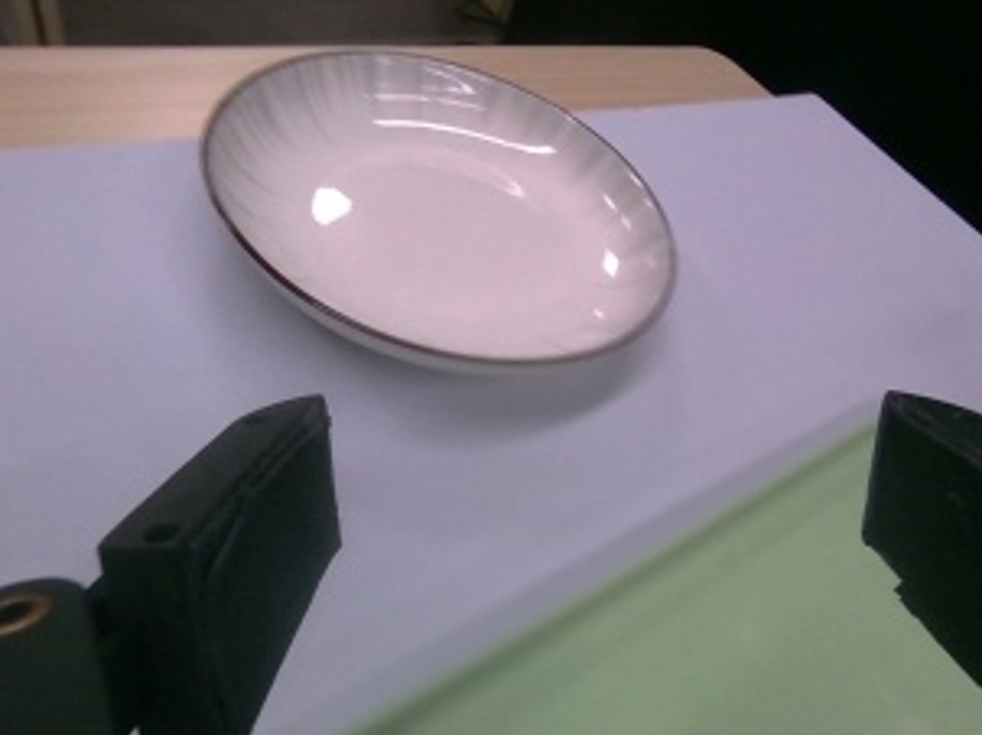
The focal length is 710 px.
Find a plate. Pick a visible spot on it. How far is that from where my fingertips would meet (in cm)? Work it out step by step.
Where the fingertips would meet: at (598, 430), depth ≈ 11.2 cm
Plate: at (440, 213), depth ≈ 30.4 cm
Ahead = object depth − fingertip depth = 30.4 − 11.2 = 19.2 cm
Right of the fingertips ≈ -5.0 cm
Down from the fingertips ≈ -8.3 cm
Distance = √(ahead² + right² + down²) = √(19.2² + (-5.0)² + (-8.3)²) = 21.5 cm
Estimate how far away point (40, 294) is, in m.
0.218
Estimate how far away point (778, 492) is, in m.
0.258
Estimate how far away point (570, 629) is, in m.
0.201
